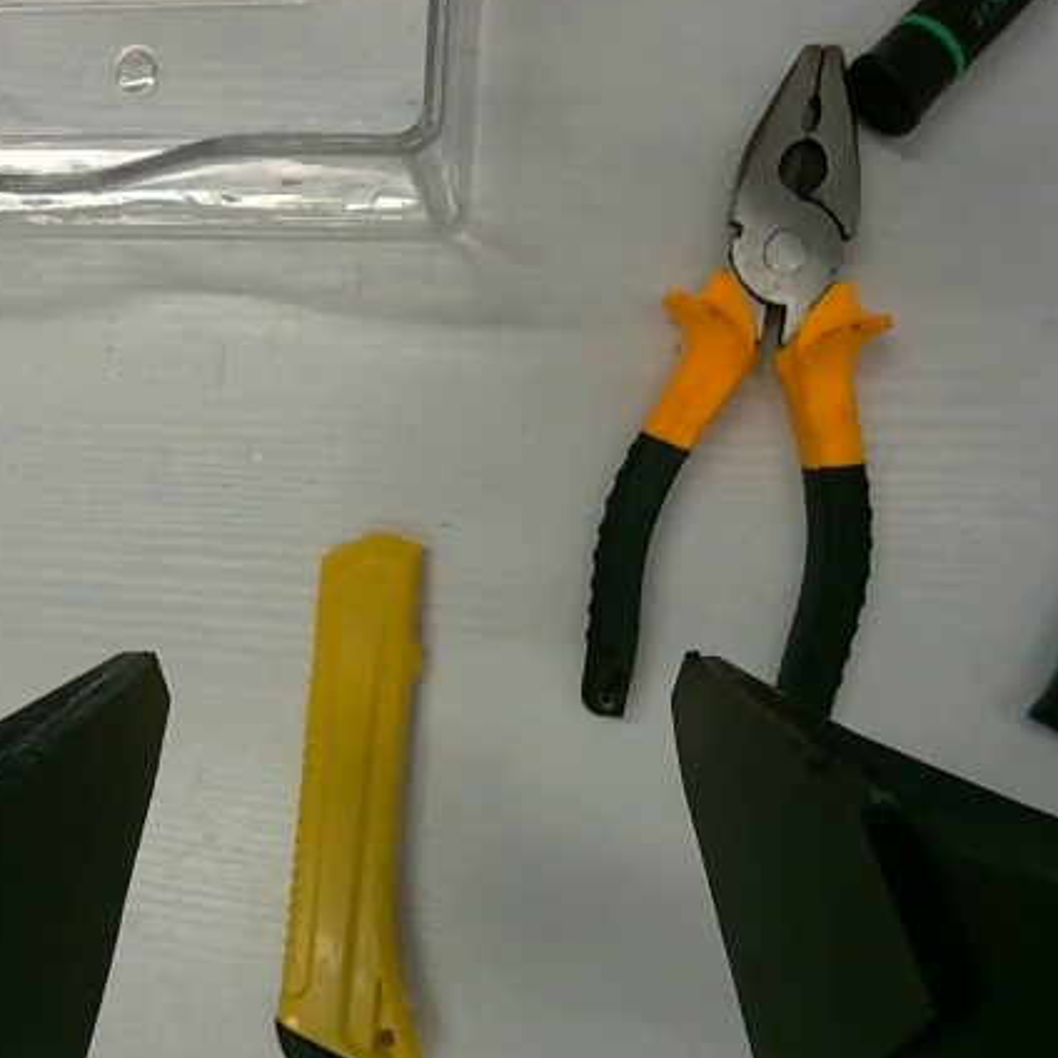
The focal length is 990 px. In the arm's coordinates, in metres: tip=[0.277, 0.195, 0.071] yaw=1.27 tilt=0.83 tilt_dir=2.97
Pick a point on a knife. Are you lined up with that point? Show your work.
Knife: pixel (353, 931)
Going straight down, the gripper lands at: (463, 622)
Offset right in the picture ≈ -0.024 m
Offset up in the picture ≈ -0.067 m
Picture right, in the arm's axes = (cos(yaw), sin(yaw)) = (cos(1.27), sin(1.27)) = (0.296, 0.955)
Picture up, in the arm's axes = (-sin(yaw), cos(yaw)) = (-0.955, 0.296)
Move = offset right * picture right + offset up * picture up = -0.024 * (0.296, 0.955) + (-0.067) * (-0.955, 0.296) = (0.057, -0.043) m
Goal = tip + move = (0.277, 0.195) + (0.057, -0.043) = (0.334, 0.152) m
Length of the move = sqrt(0.057^2 + (-0.043)^2) = 0.071 m
Lined up (within 0.02 m)? 0.071 >= 0.02, so no
